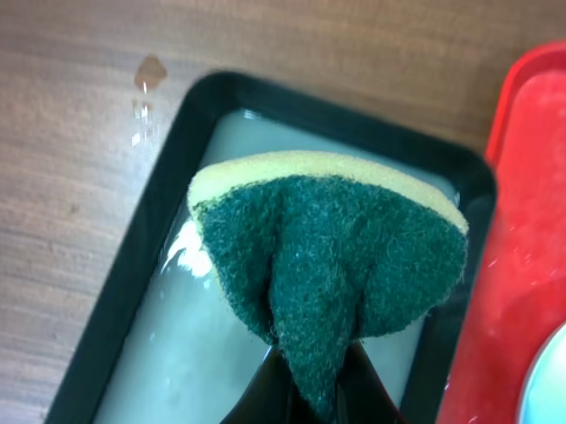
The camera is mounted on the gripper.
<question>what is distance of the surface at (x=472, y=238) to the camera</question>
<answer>Approximately 8.5 inches.</answer>
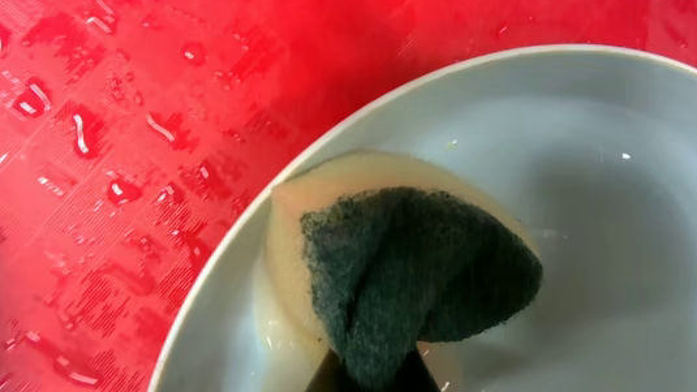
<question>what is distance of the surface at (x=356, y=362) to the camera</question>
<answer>Approximately 3.1 inches.</answer>
